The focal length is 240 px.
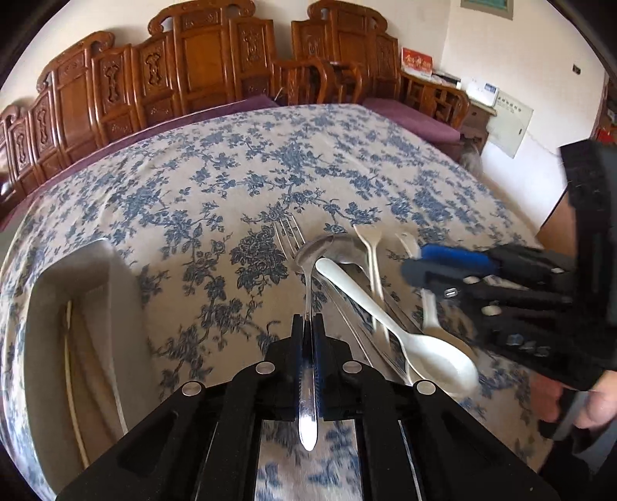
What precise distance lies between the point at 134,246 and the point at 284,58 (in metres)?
1.203

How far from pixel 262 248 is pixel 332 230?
0.072 m

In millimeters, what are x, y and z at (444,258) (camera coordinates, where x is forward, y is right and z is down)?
(138, 90, -3)

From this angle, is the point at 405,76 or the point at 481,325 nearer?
the point at 481,325

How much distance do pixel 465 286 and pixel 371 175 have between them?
0.246 meters

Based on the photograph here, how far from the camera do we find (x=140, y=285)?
0.181 meters

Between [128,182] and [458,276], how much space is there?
432 millimetres

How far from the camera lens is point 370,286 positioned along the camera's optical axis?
0.188 m

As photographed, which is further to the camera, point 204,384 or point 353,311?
point 353,311

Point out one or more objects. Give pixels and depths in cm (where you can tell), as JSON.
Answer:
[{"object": "grey utensil tray", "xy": [73, 315]}, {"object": "blue-flowered tablecloth", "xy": [216, 200], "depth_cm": 25.6}, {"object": "metal spoon", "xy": [308, 269]}, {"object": "metal fork", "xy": [288, 233], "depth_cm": 22.9}]

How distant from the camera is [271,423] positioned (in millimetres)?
126

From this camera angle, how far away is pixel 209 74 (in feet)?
2.552

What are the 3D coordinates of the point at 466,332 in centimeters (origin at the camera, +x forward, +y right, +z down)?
(17.0, 14.0, 6.2)

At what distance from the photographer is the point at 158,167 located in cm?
31.2

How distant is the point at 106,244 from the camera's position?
14.6 centimetres

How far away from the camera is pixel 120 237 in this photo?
214mm

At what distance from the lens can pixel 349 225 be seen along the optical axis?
0.242m

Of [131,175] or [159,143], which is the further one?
[159,143]
